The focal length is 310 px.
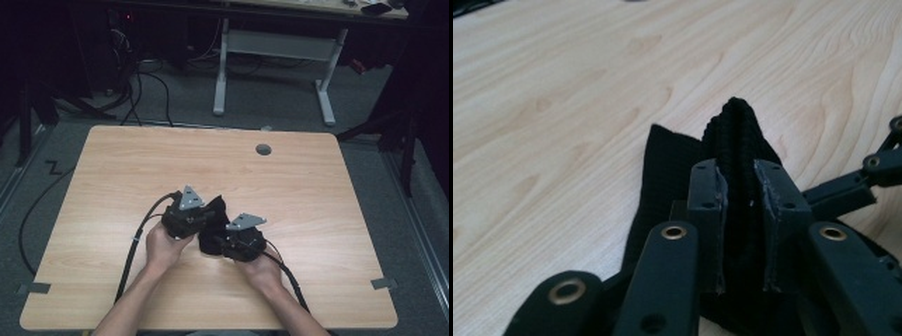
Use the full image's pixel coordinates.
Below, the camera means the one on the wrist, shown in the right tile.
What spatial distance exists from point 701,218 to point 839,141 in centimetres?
16.4

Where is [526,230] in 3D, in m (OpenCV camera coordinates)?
(-0.085, 0.035, 0.181)

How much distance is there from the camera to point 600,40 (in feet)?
0.961

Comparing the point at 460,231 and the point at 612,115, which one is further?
the point at 612,115

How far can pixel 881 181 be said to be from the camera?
13.6 centimetres

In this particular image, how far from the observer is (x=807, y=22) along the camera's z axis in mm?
291

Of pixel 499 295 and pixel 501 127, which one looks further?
pixel 501 127

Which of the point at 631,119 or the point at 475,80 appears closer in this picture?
the point at 631,119

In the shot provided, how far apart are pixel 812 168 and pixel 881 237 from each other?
0.182ft

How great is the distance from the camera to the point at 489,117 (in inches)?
9.41

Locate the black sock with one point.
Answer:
(738,161)

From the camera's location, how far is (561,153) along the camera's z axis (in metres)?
0.213

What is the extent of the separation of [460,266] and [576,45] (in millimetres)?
205

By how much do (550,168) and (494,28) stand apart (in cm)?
19.9

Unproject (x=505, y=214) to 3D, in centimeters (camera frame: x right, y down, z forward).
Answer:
(-10.0, 2.8, 18.8)

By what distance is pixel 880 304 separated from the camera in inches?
1.86

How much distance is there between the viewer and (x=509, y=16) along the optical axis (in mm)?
327

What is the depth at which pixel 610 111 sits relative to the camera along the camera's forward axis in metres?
0.234
